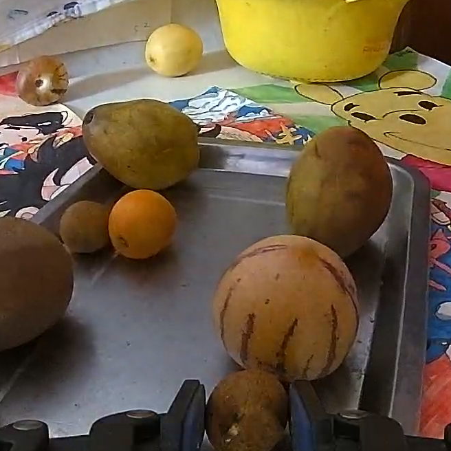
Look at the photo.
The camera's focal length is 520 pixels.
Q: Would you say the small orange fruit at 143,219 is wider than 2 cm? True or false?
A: True.
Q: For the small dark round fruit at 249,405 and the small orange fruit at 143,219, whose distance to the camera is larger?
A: small orange fruit
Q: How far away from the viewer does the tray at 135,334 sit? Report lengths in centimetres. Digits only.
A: 21.1
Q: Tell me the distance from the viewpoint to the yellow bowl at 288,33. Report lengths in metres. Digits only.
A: 0.413
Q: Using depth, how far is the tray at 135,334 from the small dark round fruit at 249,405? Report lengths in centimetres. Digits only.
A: 9.0
